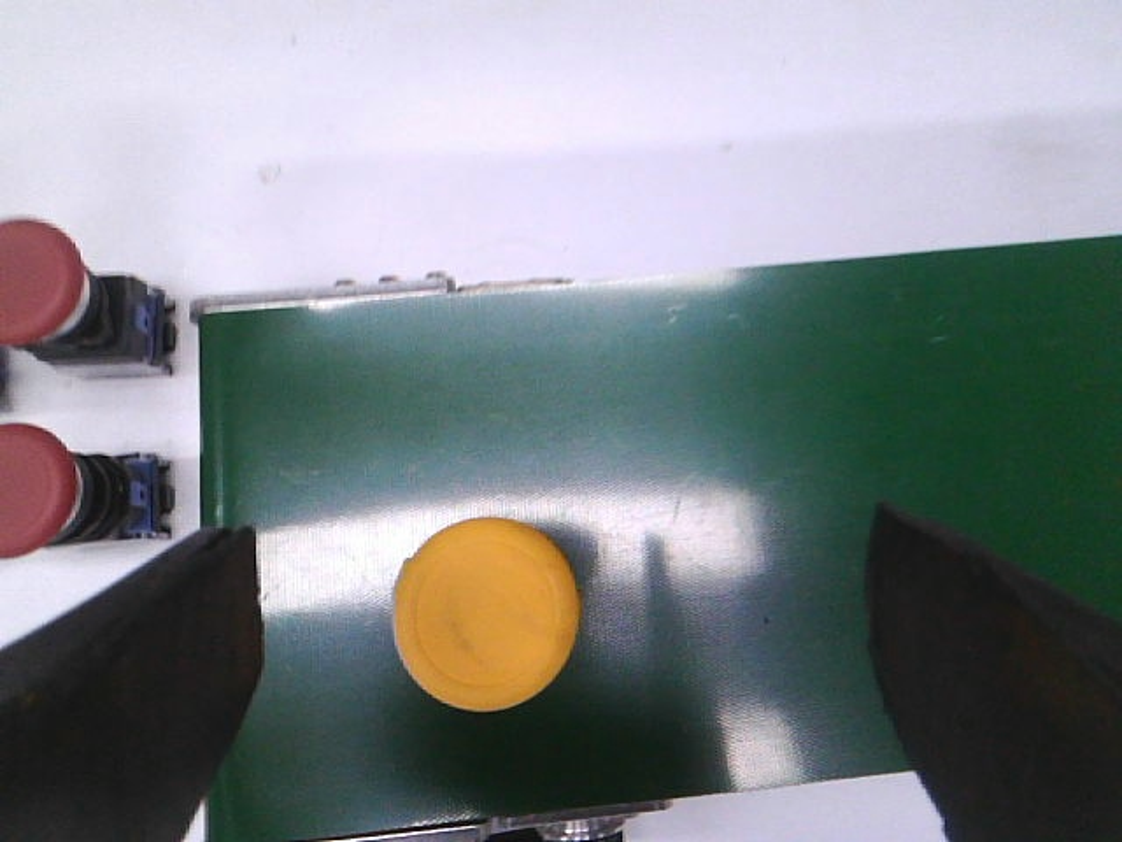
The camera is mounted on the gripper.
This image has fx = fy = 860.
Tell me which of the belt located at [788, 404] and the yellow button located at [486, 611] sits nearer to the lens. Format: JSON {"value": "yellow button"}
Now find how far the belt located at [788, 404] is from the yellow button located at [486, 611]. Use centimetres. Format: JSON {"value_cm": 11.9}
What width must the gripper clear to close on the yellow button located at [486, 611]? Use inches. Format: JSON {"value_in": 1.6}
